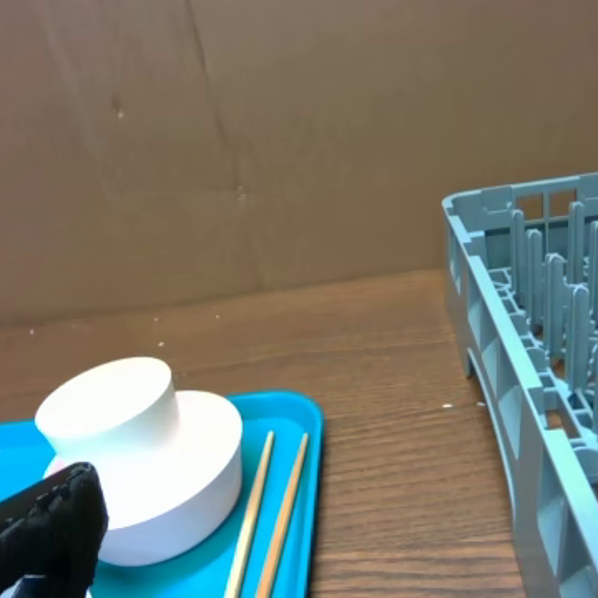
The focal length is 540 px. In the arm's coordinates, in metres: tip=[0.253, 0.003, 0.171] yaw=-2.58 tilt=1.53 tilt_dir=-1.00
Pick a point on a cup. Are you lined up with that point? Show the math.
Cup: pixel (107, 407)
Going straight down, the gripper lands: below the image
Offset right in the image: about -0.159 m
Offset up in the image: about 0.171 m
Image right, in the arm's axes = (cos(yaw), sin(yaw)) = (cos(-2.58), sin(-2.58)) = (-0.846, -0.533)
Image up, in the arm's axes = (-sin(yaw), cos(yaw)) = (0.533, -0.846)
Move = offset right * image right + offset up * image up = -0.159 * (-0.846, -0.533) + 0.171 * (0.533, -0.846) = (0.226, -0.060) m
New position = tip + move = (0.253, 0.003) + (0.226, -0.060) = (0.479, -0.057) m
Length of the move = sqrt(0.226^2 + (-0.060)^2) = 0.234 m
Lined up (within 0.02 m)? 0.234 >= 0.02, so no
